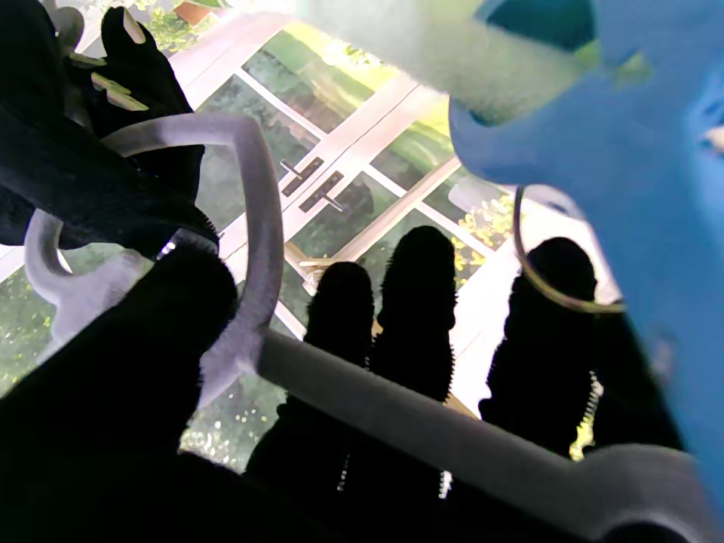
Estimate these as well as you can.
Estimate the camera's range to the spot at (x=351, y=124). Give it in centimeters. Approx. 59.4 centimeters
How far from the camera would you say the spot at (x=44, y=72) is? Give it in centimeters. Approx. 12.1 centimeters
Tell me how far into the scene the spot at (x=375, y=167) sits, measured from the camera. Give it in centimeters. Approx. 55.8 centimeters
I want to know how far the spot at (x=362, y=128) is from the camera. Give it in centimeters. Approx. 58.9 centimeters
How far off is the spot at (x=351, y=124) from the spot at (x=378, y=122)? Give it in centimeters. Approx. 3.9 centimeters
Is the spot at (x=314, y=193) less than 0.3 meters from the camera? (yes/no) No
